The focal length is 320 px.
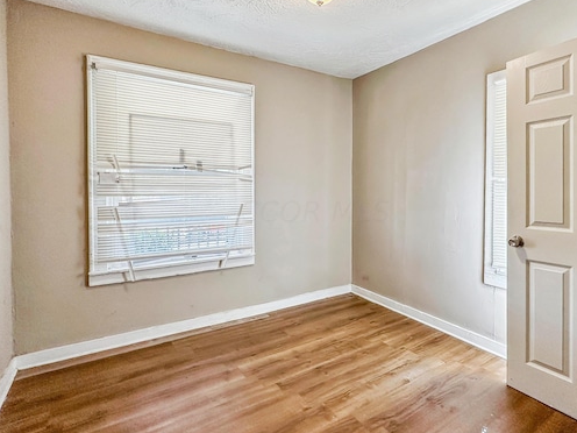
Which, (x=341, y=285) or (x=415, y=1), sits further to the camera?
(x=341, y=285)

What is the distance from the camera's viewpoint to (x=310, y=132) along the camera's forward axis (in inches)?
140

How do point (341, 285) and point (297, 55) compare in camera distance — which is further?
point (341, 285)

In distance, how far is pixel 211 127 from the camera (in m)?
3.01

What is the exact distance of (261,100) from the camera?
3252 mm

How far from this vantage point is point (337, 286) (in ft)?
12.6

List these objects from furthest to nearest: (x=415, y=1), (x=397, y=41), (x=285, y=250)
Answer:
(x=285, y=250), (x=397, y=41), (x=415, y=1)

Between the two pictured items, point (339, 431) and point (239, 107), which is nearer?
point (339, 431)

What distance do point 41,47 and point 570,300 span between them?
151 inches

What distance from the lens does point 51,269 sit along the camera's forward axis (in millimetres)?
2529

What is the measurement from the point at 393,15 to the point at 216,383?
9.70 ft

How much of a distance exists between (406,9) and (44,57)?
8.73ft

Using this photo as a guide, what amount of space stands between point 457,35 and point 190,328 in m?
3.48

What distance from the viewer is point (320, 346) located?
263 cm

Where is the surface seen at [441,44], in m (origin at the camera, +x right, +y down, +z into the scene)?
(1.37, -1.53, 2.71)

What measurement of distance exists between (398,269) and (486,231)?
104 cm

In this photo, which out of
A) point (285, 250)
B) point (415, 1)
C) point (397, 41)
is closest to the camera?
point (415, 1)

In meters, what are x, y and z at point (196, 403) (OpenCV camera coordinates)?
(-0.55, 1.13, 2.01)

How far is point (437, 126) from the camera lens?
9.11 feet

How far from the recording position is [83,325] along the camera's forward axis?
2.64 m

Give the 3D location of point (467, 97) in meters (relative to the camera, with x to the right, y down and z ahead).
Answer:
(1.49, -0.99, 2.51)

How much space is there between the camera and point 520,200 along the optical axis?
1906mm

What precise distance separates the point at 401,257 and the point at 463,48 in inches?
78.1
